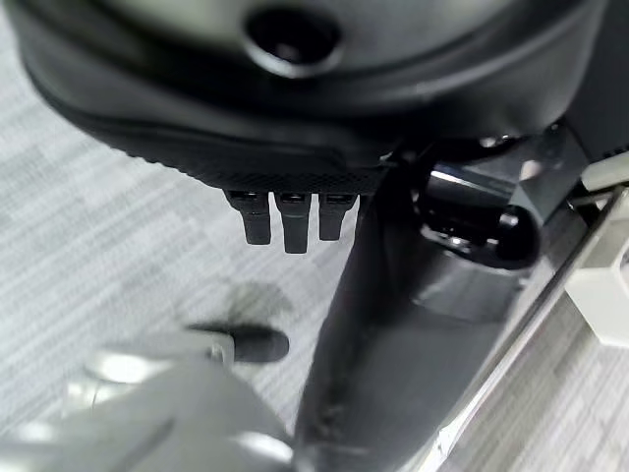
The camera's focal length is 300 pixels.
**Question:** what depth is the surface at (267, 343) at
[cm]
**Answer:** Around 57.4 cm

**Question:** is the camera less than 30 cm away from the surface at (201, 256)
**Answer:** No

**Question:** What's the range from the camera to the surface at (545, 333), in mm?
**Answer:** Around 817 mm

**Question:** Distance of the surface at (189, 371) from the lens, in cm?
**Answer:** Around 16.8 cm

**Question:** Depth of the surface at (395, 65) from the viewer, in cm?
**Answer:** Around 4.5 cm

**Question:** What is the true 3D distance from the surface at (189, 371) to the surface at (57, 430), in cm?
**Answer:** Around 5.7 cm

